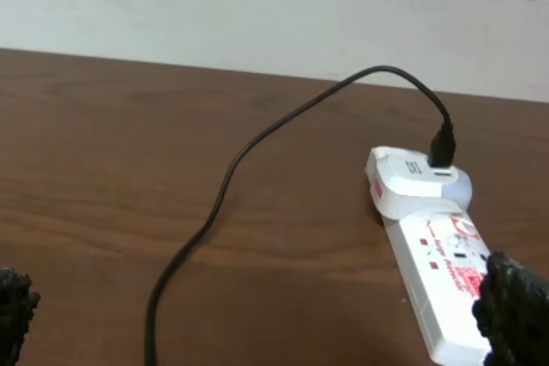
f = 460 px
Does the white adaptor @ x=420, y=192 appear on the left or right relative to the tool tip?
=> I'd say right.
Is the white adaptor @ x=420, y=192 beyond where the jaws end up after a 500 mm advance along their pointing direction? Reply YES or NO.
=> NO
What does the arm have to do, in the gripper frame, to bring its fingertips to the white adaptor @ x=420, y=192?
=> It's 129 mm to the right, 101 mm down and 213 mm forward.
